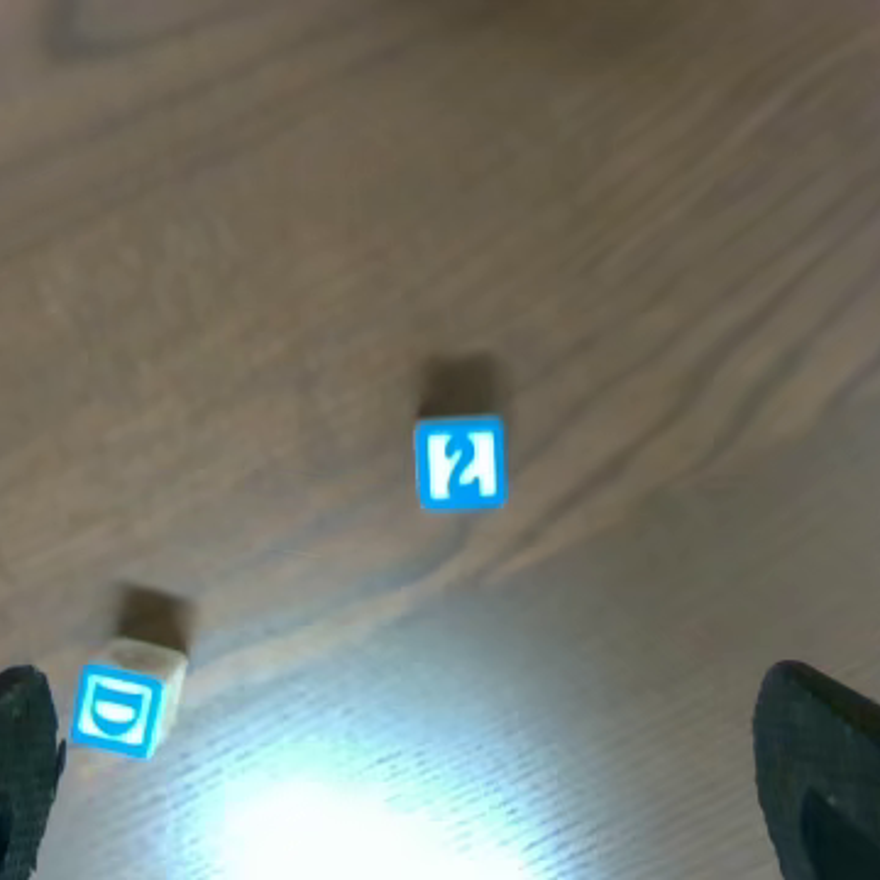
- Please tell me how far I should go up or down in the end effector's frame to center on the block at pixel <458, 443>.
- Move 1.7 inches down.
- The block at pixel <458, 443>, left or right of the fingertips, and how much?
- Looks like 0.8 inches to the right.
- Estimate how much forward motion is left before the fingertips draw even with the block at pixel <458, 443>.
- 6.9 inches.
